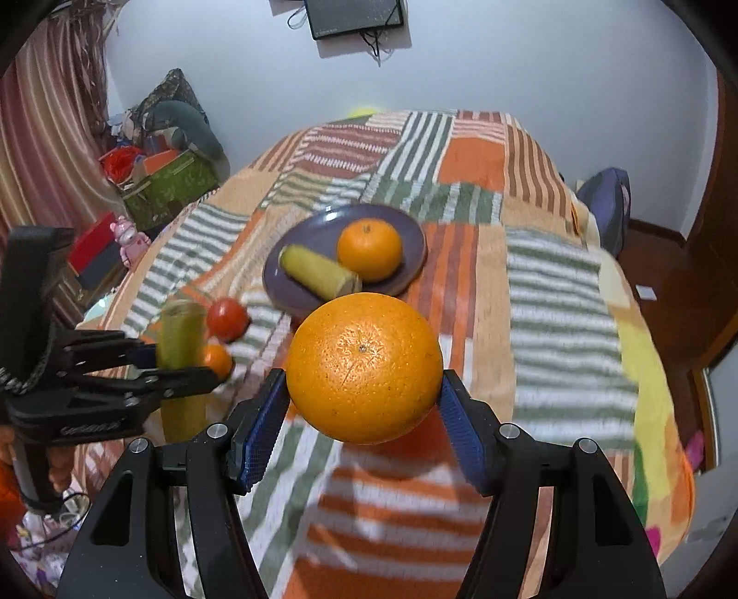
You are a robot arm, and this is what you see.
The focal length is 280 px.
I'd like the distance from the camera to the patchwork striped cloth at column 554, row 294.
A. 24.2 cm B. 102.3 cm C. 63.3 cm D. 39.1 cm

A.

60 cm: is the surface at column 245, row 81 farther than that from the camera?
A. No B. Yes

B.

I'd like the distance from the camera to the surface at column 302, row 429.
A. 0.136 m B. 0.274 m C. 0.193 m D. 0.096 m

C.

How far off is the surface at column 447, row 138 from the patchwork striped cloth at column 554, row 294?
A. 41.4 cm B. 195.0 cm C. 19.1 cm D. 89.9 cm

A.

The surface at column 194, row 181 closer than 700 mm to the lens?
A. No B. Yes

A.

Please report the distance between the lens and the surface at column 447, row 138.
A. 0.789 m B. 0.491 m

B.

